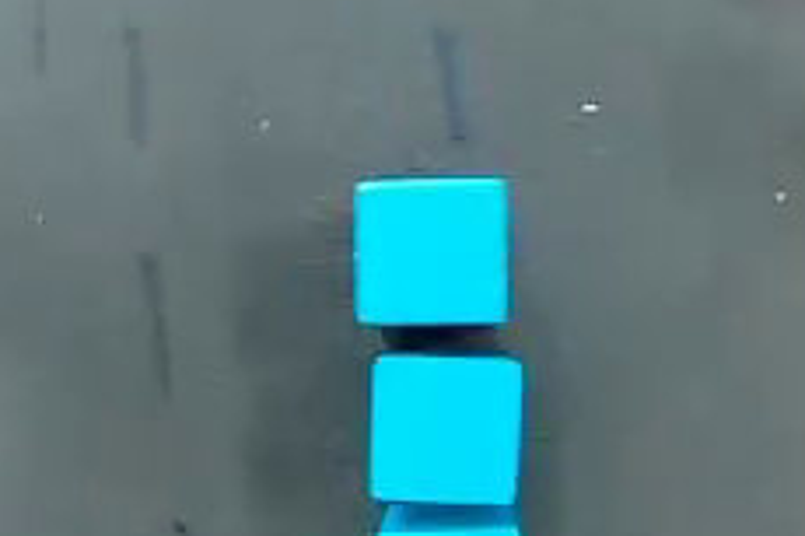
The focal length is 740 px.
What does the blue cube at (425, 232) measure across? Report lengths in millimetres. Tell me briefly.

31 millimeters

